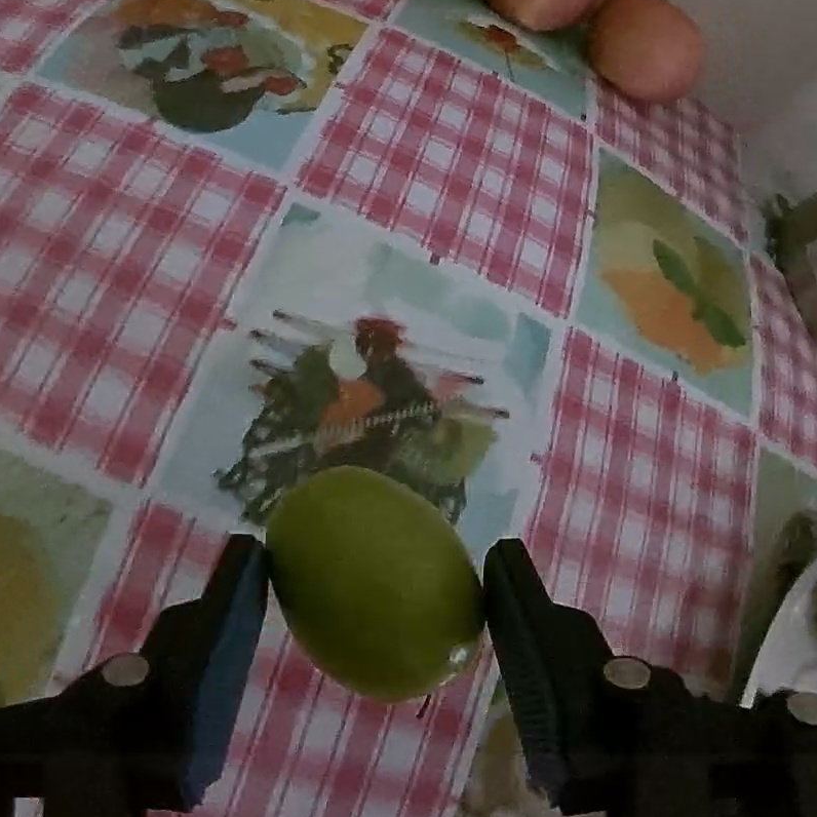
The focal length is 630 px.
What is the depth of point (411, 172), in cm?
24.5
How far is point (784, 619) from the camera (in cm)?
19.8
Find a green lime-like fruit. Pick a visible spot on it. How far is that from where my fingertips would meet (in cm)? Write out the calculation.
Where the fingertips would meet: at (366, 548), depth ≈ 13.1 cm
Green lime-like fruit: at (376, 584), depth ≈ 10.9 cm
Forward = object depth − fingertip depth = 10.9 − 13.1 = -2.2 cm
Right of the fingertips ≈ 0.2 cm
Down from the fingertips ≈ 0.1 cm
Distance = √(forward² + right² + down²) = √((-2.2)² + 0.2² + 0.1²) = 2.2 cm
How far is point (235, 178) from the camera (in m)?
0.22
